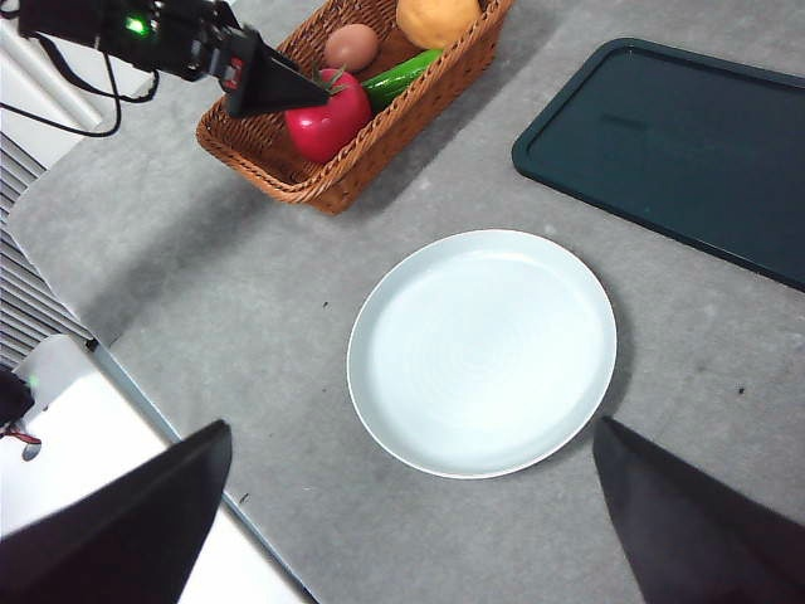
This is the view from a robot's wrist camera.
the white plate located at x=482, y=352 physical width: 18.6 centimetres
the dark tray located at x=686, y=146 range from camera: 42.6 centimetres
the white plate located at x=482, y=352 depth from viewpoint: 39.6 centimetres
